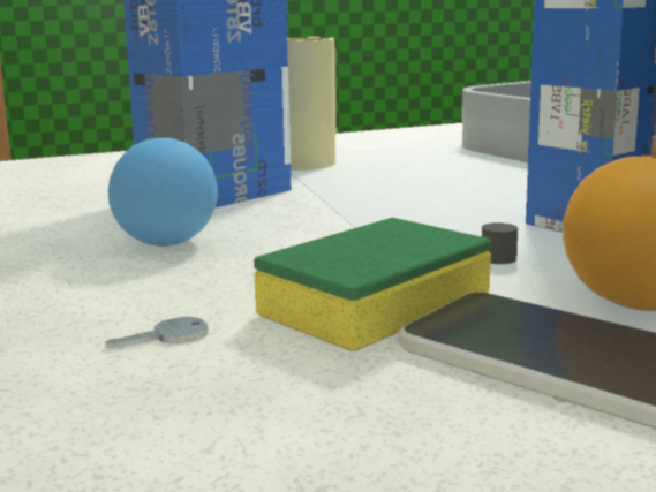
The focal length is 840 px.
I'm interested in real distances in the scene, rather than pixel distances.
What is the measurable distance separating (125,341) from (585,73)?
30.8 cm

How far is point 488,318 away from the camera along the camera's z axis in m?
0.373

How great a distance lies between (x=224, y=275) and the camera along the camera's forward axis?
1.516 feet

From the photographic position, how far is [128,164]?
489mm

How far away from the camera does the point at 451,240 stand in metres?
0.416

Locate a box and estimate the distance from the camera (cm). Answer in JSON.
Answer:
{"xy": [213, 74], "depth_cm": 58.6}

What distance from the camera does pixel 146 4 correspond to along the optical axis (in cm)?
57.7

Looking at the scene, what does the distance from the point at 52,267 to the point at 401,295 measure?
22.0 cm

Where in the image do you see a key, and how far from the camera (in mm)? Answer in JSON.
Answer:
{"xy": [166, 333], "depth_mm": 375}

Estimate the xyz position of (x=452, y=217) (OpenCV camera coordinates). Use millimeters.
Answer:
(85, -20, 573)

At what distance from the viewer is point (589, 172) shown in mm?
506

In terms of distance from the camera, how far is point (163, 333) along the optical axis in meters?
0.375

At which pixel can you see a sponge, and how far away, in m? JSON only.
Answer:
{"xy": [369, 280], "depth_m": 0.359}

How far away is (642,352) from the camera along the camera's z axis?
0.336 m

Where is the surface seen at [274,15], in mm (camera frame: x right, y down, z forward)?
(-39, -171, 615)
